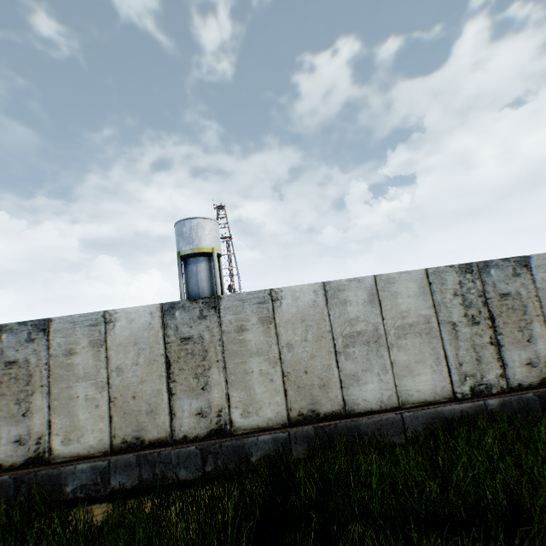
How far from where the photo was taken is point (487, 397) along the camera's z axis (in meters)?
5.94

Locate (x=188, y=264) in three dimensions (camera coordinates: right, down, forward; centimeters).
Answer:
(-751, -80, 2441)

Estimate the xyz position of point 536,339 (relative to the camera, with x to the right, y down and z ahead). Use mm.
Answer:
(5961, 1517, 6184)

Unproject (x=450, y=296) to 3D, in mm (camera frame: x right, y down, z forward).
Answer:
(4095, 540, 6285)

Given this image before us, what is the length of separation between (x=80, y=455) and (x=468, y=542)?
21.9ft

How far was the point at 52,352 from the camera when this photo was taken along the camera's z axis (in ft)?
19.3

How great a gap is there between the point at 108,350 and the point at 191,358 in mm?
1795

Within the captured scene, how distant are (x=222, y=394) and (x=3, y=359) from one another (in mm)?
4718

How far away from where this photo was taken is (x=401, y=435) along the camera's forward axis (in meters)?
5.76

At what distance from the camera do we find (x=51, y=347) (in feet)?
19.3

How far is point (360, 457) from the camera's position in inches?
187

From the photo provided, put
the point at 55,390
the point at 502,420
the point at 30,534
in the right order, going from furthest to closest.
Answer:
the point at 55,390 → the point at 502,420 → the point at 30,534

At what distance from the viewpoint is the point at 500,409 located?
5.90 metres

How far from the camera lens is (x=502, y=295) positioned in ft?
20.7

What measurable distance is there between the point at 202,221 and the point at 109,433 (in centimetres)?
2076

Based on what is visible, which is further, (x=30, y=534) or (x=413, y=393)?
(x=413, y=393)

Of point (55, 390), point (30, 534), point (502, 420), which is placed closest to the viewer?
point (30, 534)

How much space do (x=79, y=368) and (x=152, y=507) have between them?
3.06m

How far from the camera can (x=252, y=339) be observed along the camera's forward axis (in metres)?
6.02

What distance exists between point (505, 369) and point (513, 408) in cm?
79

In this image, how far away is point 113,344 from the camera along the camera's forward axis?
593 cm

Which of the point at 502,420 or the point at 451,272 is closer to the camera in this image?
the point at 502,420

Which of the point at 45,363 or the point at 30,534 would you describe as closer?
the point at 30,534
